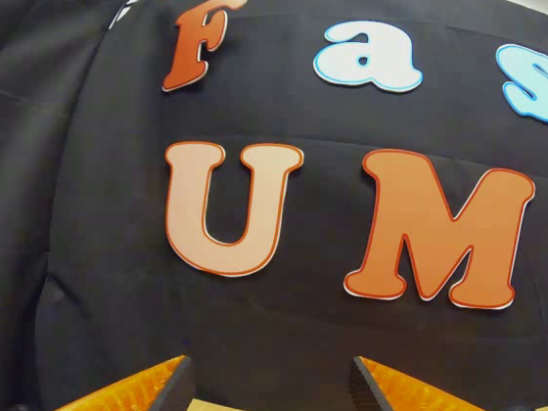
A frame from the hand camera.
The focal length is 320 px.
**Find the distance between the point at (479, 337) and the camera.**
0.523 metres

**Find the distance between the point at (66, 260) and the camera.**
0.655 metres

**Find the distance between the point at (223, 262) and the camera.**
0.689 metres

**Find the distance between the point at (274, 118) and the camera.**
0.686 metres

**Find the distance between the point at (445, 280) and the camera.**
0.553 metres

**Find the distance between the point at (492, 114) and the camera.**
0.554 metres

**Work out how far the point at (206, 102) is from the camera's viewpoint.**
0.738 metres

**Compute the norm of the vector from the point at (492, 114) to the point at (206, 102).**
0.685 metres

